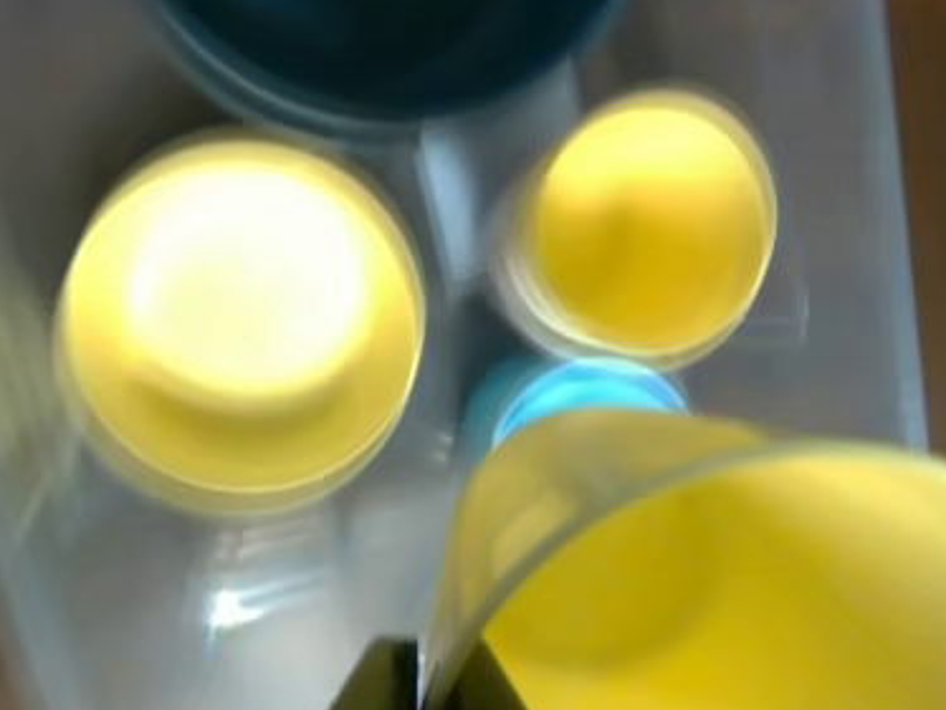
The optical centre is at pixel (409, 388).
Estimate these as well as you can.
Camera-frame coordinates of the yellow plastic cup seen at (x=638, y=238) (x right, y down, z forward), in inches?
(3.0, -1.9, 10.7)
